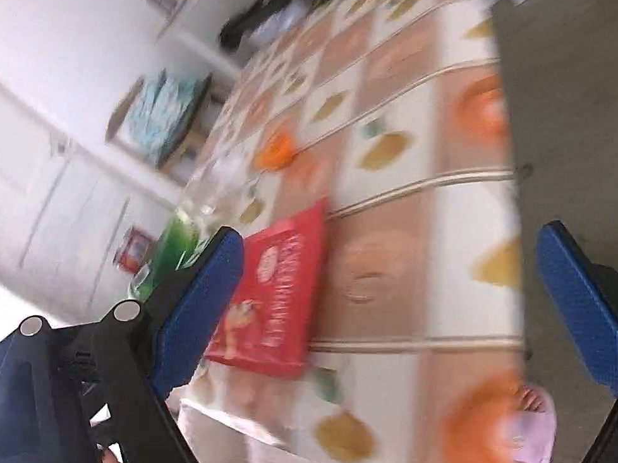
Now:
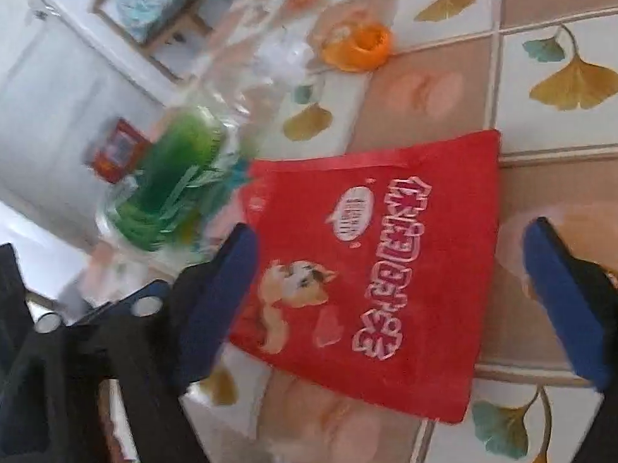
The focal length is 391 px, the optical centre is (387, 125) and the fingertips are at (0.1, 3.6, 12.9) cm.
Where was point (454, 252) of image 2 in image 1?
[304, 279]
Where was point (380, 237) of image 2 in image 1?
[277, 276]
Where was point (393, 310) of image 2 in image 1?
[280, 317]
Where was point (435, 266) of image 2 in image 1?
[298, 288]
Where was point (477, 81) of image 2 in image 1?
[335, 161]
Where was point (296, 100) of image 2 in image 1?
[247, 196]
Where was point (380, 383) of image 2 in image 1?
[273, 362]
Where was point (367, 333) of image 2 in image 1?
[268, 333]
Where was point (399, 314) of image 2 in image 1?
[283, 319]
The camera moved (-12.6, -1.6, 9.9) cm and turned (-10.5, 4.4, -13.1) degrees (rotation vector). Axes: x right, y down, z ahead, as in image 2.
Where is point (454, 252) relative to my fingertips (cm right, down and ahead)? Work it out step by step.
Match in image 1: (304, 279)
Lens distortion: too large to triangulate
Depth: about 16.7 cm
Right of the camera: about 3.0 cm
Down from the camera: about 5.7 cm
From the fingertips = (right, down, depth) - fingertips = (3.0, 5.7, 16.7) - (0.1, 3.6, 12.9) = (2.9, 2.1, 3.8) cm
Between the fingers? no
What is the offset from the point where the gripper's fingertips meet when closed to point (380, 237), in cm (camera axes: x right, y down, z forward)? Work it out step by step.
Match in image 1: (277, 276)
Lens distortion: too large to triangulate
Depth: about 19.8 cm
Right of the camera: about -0.4 cm
Down from the camera: about 5.9 cm
From the fingertips = (right, down, depth) - fingertips = (-0.4, 5.9, 19.8) - (0.1, 3.6, 12.9) = (-0.5, 2.3, 6.9) cm
Between the fingers? no
